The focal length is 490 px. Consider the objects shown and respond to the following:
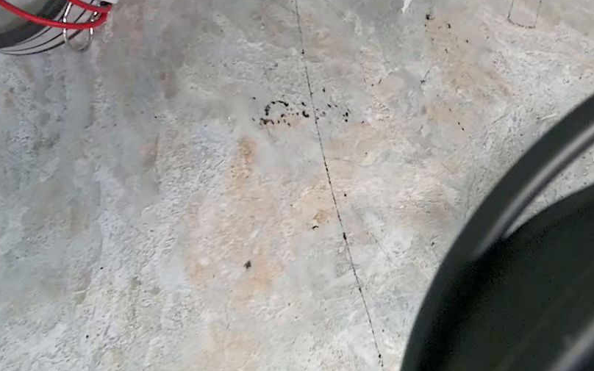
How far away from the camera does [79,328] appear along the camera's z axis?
350 mm

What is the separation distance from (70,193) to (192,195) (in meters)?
0.076

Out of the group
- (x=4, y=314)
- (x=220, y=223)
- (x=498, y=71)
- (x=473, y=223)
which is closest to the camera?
(x=473, y=223)

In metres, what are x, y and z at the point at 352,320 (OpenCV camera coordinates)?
(0.038, 0.081, 0.318)

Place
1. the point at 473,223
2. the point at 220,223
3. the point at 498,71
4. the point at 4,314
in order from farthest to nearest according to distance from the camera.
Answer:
the point at 4,314 > the point at 220,223 > the point at 498,71 > the point at 473,223

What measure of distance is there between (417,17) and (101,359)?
28.4 centimetres

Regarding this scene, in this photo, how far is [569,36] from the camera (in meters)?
0.293

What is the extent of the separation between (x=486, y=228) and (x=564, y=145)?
0.018 metres

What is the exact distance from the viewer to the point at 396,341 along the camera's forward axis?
1.023 ft

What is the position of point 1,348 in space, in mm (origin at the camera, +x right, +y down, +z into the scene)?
(-175, 94, 359)

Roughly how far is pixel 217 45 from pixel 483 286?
11.41 inches

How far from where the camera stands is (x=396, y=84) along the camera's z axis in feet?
1.033

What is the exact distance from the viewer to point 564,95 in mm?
293

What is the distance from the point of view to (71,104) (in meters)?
0.354

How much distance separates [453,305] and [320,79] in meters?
0.259

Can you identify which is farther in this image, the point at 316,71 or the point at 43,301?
the point at 43,301

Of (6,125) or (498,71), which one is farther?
(6,125)

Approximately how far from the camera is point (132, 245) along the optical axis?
345 millimetres

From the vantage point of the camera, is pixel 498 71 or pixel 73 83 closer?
pixel 498 71

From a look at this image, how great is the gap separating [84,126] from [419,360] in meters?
0.316

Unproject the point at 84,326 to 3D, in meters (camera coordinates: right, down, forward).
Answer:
(-0.126, 0.082, 0.350)

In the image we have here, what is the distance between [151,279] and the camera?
0.342 m

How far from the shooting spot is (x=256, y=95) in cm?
33.2
